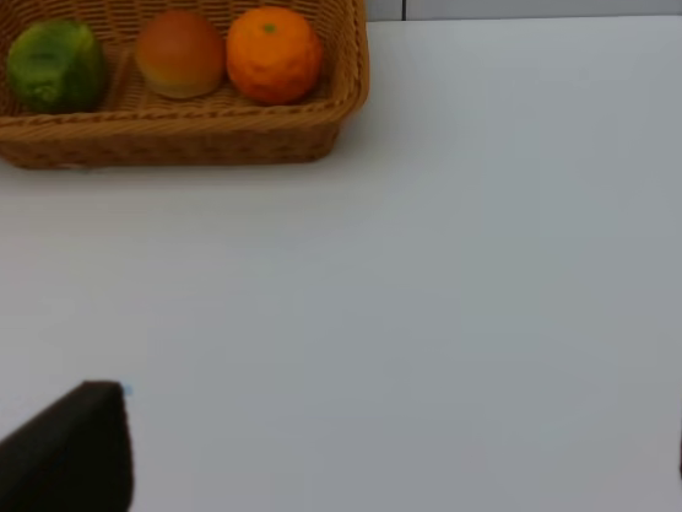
Does the tan basket at (188, 138) lie left or right of the jaws?
left

Tool tip moves 9 inches along its heading. Still short of the tan basket at (188, 138) afterwards?
yes

